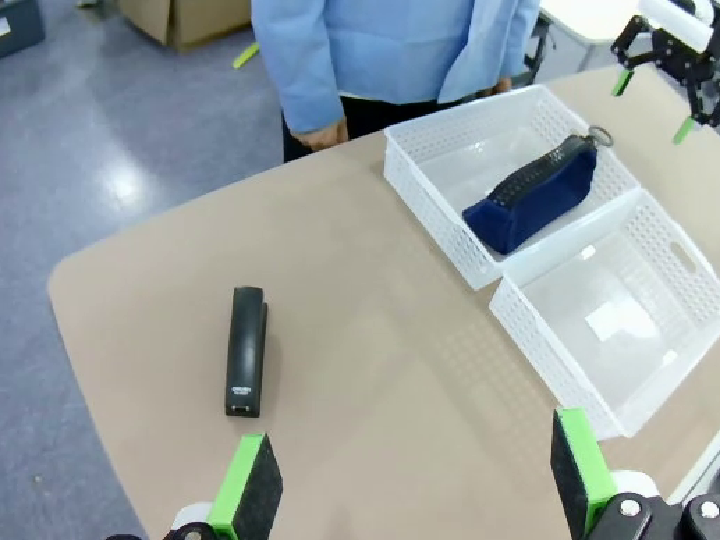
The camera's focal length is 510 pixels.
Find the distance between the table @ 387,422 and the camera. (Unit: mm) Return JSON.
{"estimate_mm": 473}
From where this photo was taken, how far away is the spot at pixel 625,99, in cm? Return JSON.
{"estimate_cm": 84.7}
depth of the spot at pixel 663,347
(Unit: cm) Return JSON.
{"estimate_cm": 56.5}
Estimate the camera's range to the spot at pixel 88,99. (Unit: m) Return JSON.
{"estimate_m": 1.901}
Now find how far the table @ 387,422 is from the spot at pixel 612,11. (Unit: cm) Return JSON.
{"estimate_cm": 120.0}
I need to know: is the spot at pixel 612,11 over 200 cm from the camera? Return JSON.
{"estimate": false}
